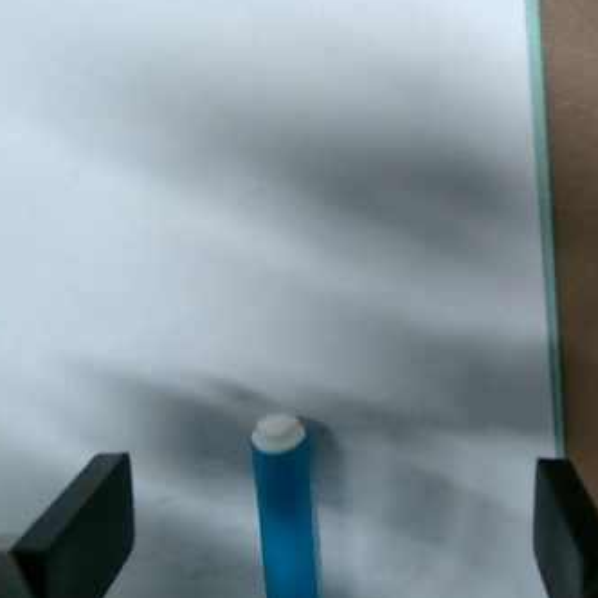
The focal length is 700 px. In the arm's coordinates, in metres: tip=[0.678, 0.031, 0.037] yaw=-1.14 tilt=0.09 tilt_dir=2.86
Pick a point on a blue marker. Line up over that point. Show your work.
Blue marker: pixel (283, 535)
Spot straight below the gripper: (355, 403)
Offset right in the picture ~ -0.020 m
Offset up in the picture ~ -0.036 m
Picture right, in the arm's axes = (cos(yaw), sin(yaw)) = (cos(-1.14), sin(-1.14)) = (0.418, -0.909)
Picture up, in the arm's axes = (-sin(yaw), cos(yaw)) = (0.909, 0.418)
Move = offset right * picture right + offset up * picture up = -0.020 * (0.418, -0.909) + (-0.036) * (0.909, 0.418) = (-0.041, 0.003) m
Goal = tip + move = (0.678, 0.031) + (-0.041, 0.003) = (0.637, 0.034) m
Distance to move = sqrt((-0.041)**2 + 0.003**2) = 0.041 m
Lined up already (within 0.02 m)? 0.041 >= 0.02, so no
